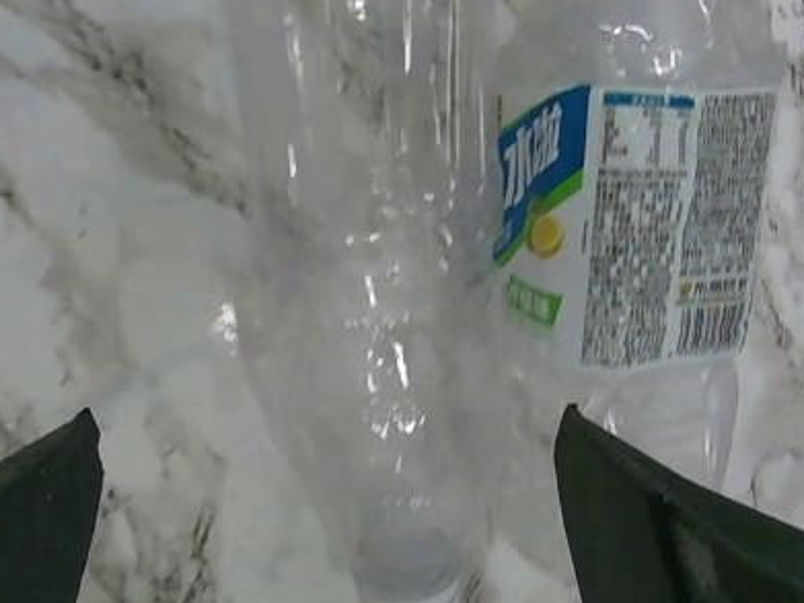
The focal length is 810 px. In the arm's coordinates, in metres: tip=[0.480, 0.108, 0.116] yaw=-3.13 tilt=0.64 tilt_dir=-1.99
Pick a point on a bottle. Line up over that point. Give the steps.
Bottle: at (638, 79)
Where the gripper would land: (239, 306)
Error right in the picture ≈ 0.085 m
Error up in the picture ≈ 0.063 m
Picture right, in the arm's axes = (cos(yaw), sin(yaw)) = (cos(-3.13), sin(-3.13)) = (-1.000, -0.012)
Picture up, in the arm's axes = (-sin(yaw), cos(yaw)) = (0.012, -1.000)
Move = error right · picture right + error up · picture up = 0.085 · (-1.000, -0.012) + 0.063 · (0.012, -1.000) = (-0.084, -0.064) m
Goal = tip + move = (0.480, 0.108) + (-0.084, -0.064) = (0.396, 0.044) m
Distance to move = √((-0.084)² + (-0.064)²) = 0.106 m
Lined up before moving (within 0.02 m)? 0.106 ≥ 0.02, so no
